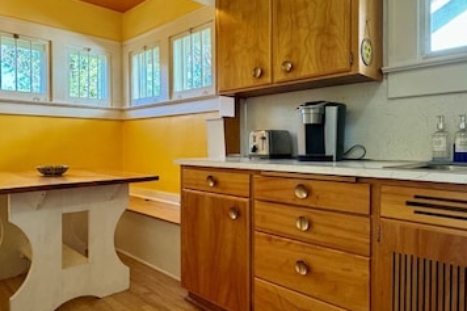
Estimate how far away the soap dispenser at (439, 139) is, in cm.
153.1
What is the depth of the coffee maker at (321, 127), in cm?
180.5
